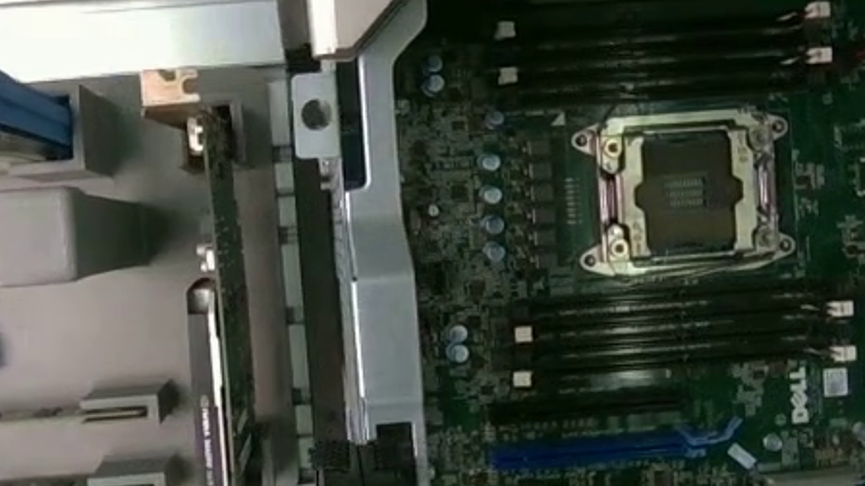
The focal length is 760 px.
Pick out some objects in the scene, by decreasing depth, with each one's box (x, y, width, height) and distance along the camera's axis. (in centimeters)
CPU processor chip: [573, 108, 222, 168], 35.1 cm
grey plastic block: [79, 382, 97, 42], 34.4 cm
grey plastic block: [10, 85, 110, 98], 34.2 cm

